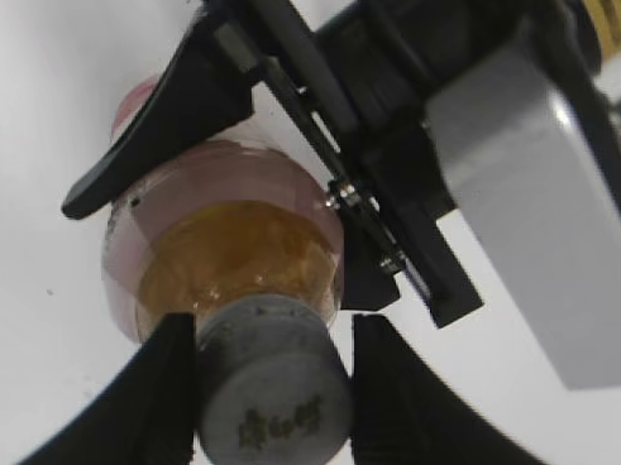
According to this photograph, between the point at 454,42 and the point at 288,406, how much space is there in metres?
0.093

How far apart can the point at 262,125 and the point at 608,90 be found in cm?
21.1

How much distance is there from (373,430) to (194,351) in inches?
1.36

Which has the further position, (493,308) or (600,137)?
(493,308)

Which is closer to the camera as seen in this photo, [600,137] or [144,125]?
[600,137]

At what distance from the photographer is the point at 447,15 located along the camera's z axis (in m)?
0.147

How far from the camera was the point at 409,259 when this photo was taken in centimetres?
20.0

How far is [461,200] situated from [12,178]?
25.0 cm

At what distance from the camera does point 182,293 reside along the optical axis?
0.130 meters

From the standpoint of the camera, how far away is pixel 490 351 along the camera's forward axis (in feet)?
1.430

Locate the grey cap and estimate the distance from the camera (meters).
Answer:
[273, 399], 0.104 meters

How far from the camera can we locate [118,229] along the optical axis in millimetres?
148

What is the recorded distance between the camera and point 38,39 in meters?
0.273

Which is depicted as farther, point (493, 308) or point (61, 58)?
point (493, 308)

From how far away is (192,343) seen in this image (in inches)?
4.35

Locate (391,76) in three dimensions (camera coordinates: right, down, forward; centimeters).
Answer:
(1.9, -3.7, 15.0)

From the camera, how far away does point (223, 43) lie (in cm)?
16.0

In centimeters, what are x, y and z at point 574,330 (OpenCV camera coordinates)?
(4.9, 1.8, 11.9)
